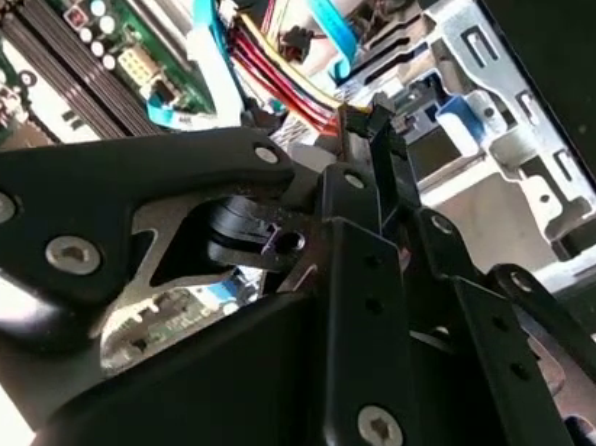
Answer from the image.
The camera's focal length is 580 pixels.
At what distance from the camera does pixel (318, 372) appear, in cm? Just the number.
7.2
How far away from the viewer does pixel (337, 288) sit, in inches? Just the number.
3.3
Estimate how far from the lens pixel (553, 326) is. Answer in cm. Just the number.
11.2
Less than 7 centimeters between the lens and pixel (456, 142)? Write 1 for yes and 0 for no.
0
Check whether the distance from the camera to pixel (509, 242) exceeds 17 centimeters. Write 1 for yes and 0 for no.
1
